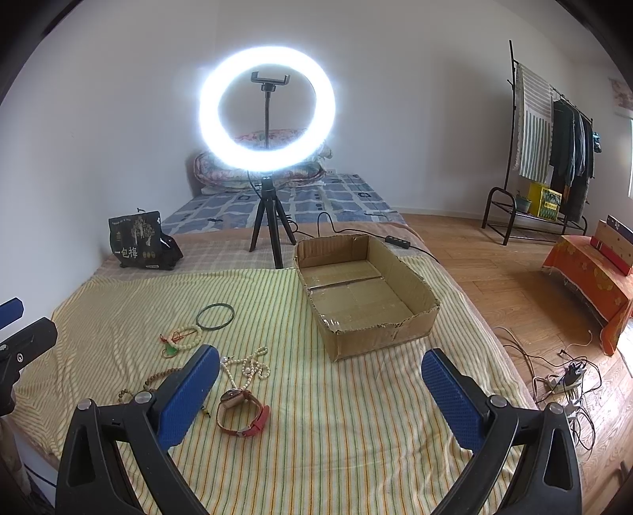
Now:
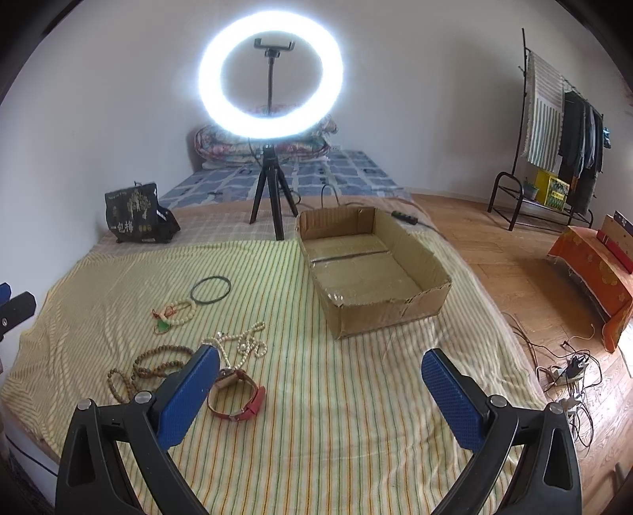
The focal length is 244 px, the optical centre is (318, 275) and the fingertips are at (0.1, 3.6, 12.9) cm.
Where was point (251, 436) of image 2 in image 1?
[257, 451]
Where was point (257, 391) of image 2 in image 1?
[262, 410]
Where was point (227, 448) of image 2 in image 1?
[235, 461]
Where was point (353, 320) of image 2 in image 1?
[348, 344]
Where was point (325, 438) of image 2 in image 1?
[324, 451]
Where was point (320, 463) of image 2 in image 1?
[321, 473]
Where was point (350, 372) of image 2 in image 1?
[347, 391]
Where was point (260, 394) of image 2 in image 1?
[265, 412]
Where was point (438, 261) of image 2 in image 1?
[428, 286]
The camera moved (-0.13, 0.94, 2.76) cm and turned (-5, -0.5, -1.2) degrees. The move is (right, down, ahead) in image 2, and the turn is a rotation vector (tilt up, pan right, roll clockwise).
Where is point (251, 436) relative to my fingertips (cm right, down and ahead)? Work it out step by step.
In image 1: (257, 451)
Lens distortion: too large to triangulate
Depth ≈ 19.8 cm
Right of the camera ≈ -6.7 cm
Down from the camera ≈ 16.1 cm
From the fingertips = (right, down, depth) - fingertips = (-6.7, 16.1, 19.8) - (0.1, 3.6, 12.9) = (-6.8, 12.5, 6.9) cm
Would closing now pinch that exact spot? no
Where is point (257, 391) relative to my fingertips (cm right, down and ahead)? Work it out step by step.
In image 1: (262, 410)
Lens distortion: too large to triangulate
Depth ≈ 22.6 cm
Right of the camera ≈ -6.3 cm
Down from the camera ≈ 11.9 cm
From the fingertips = (right, down, depth) - fingertips = (-6.3, 11.9, 22.6) - (0.1, 3.6, 12.9) = (-6.4, 8.3, 9.7) cm
Would closing now pinch that exact spot? no
